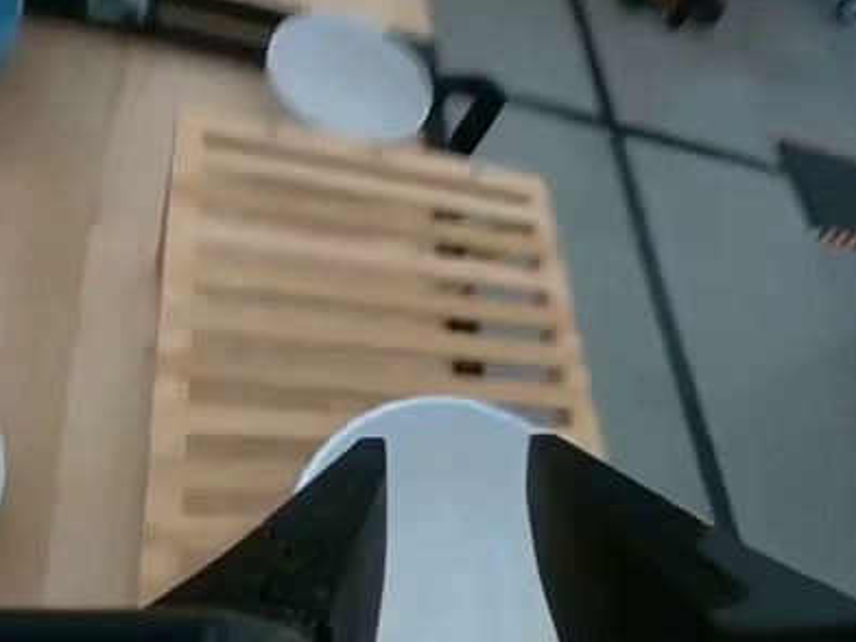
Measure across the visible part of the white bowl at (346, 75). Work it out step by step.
Actual size: about 15.7 cm
Edge pixels: (267, 50), (431, 105)
Apparent size = sqrt((431 - 267)^2 + (105 - 50)^2) = 173 px
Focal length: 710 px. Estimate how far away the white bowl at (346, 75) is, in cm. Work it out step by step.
Distance = focal length * actual size / apparent size = 710 * 15.7 / 173 = 64.4 cm
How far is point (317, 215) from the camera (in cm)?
41.9
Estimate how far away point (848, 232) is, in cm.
252.2
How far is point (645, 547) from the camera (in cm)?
7.0
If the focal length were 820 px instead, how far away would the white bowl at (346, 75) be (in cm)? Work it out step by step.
Distance = focal length * actual size / apparent size = 820 * 15.7 / 173 = 74.4 cm
